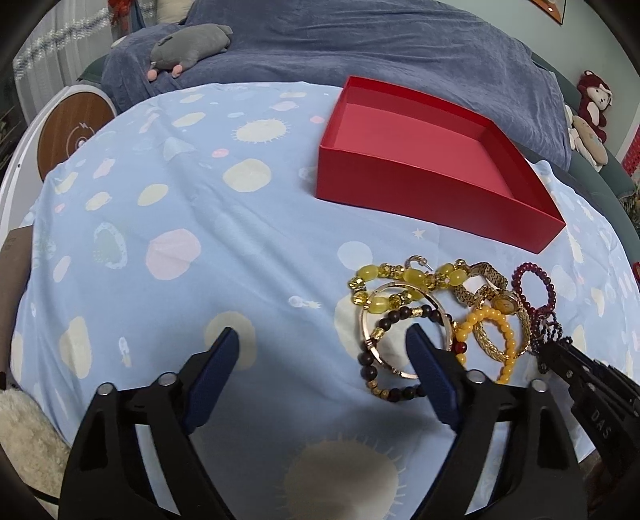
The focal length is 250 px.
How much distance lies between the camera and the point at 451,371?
7.2cm

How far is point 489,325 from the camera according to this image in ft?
0.462

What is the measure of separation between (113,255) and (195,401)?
0.523 feet

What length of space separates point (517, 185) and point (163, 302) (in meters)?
0.376

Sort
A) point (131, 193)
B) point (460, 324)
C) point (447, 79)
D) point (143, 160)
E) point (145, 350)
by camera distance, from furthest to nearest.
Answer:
point (447, 79) → point (143, 160) → point (131, 193) → point (460, 324) → point (145, 350)

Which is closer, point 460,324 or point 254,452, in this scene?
point 254,452

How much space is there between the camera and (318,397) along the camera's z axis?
0.113m

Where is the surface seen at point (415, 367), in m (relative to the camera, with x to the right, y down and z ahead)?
(0.042, 0.048, 0.097)

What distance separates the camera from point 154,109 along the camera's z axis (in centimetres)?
29.6

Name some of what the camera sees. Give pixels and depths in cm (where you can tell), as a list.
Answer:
- grey plush toy (187,43)
- fluffy rug (24,431)
- empty red box (420,171): 15.1 cm
- blue spotted cloth (159,239): 16.0 cm
- blue-covered sofa (360,43)

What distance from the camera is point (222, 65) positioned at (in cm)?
65.6

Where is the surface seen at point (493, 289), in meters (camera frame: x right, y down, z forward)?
(0.119, 0.020, 0.139)

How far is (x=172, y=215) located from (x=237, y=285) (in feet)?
0.305

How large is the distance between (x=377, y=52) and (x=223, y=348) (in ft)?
4.051

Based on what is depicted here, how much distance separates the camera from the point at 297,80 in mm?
669

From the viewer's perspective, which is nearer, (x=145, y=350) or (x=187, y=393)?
(x=187, y=393)

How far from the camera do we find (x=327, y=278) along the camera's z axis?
0.503 feet

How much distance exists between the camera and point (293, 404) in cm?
11.0
